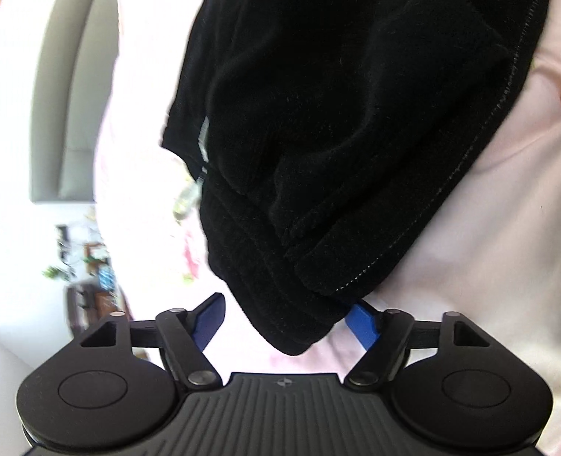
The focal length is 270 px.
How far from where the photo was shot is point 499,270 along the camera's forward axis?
0.087m

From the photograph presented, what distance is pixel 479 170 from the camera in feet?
0.298

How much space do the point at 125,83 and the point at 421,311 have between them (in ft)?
3.006

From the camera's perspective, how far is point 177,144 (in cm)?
32.8

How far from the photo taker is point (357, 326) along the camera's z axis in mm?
116

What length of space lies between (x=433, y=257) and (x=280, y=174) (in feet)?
0.276

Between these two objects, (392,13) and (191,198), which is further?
(191,198)

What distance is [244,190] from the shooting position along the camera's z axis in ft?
0.507

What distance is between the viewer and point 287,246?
14.2 centimetres

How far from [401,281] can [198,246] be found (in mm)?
233

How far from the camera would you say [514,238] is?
8.1 cm

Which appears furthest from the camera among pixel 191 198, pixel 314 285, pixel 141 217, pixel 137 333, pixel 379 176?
pixel 141 217

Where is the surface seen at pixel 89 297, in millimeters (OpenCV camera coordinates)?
(-1346, 482, 1525)

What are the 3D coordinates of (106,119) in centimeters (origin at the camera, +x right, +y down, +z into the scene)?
(-64.8, -40.5, 80.7)

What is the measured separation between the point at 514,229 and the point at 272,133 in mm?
123

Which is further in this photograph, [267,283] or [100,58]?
[100,58]

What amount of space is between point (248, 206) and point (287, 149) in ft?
0.137

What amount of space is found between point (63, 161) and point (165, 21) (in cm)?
110.3

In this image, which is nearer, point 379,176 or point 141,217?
point 379,176

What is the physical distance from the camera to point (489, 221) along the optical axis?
0.090 m

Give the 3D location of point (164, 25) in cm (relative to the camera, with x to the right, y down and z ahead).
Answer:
(-24.5, -42.6, 41.8)

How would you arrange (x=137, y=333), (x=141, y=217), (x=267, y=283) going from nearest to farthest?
(x=137, y=333) → (x=267, y=283) → (x=141, y=217)

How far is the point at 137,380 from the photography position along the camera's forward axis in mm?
54
